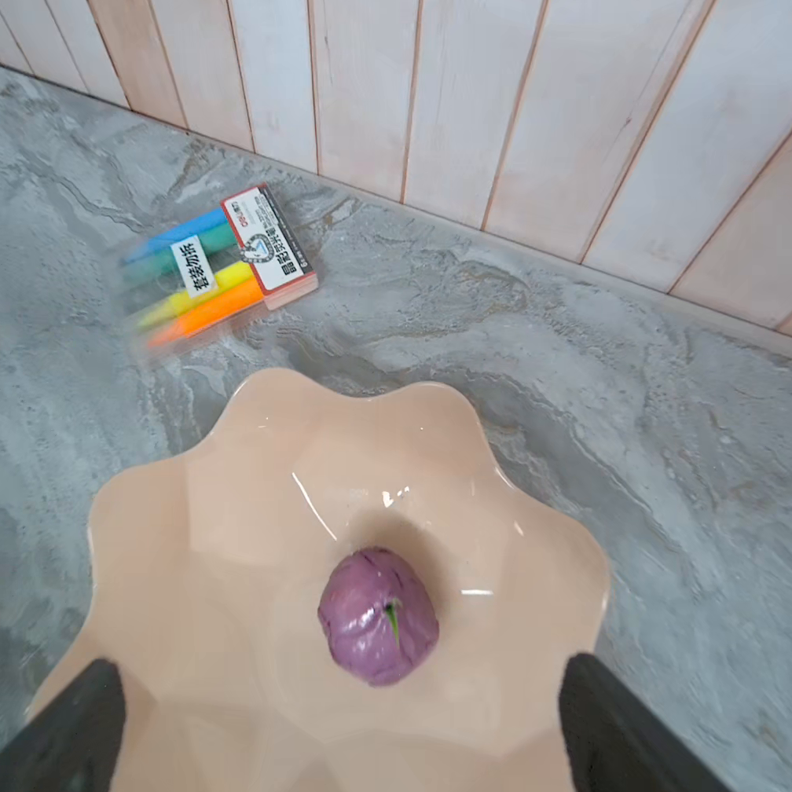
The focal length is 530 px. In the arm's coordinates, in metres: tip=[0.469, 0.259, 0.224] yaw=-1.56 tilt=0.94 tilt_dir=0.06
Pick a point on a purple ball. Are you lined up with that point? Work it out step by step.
Purple ball: at (377, 615)
Going straight down, the gripper lands at: (361, 677)
Offset right in the picture ≈ 0.008 m
Offset up in the picture ≈ 0.023 m
Picture right, in the arm's axes = (cos(yaw), sin(yaw)) = (cos(-1.56), sin(-1.56)) = (0.011, -1.000)
Picture up, in the arm's axes = (-sin(yaw), cos(yaw)) = (1.000, 0.011)
Move = offset right * picture right + offset up * picture up = 0.008 * (0.011, -1.000) + 0.023 * (1.000, 0.011) = (0.023, -0.008) m
New position = tip + move = (0.469, 0.259) + (0.023, -0.008) = (0.492, 0.251) m
Length of the move = sqrt(0.023^2 + (-0.008)^2) = 0.024 m
Lined up (within 0.02 m)? 0.024 >= 0.02, so no
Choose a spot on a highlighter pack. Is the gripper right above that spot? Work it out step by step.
Highlighter pack: at (225, 268)
Going straight down, the gripper lands at: (361, 677)
Offset right in the picture ≈ -0.089 m
Offset up in the picture ≈ 0.240 m
Picture right, in the arm's axes = (cos(yaw), sin(yaw)) = (cos(-1.56), sin(-1.56)) = (0.011, -1.000)
Picture up, in the arm's axes = (-sin(yaw), cos(yaw)) = (1.000, 0.011)
Move = offset right * picture right + offset up * picture up = -0.089 * (0.011, -1.000) + 0.240 * (1.000, 0.011) = (0.239, 0.092) m
New position = tip + move = (0.469, 0.259) + (0.239, 0.092) = (0.708, 0.351) m
Length of the move = sqrt(0.239^2 + 0.092^2) = 0.256 m
Lined up (within 0.02 m)? 0.256 >= 0.02, so no
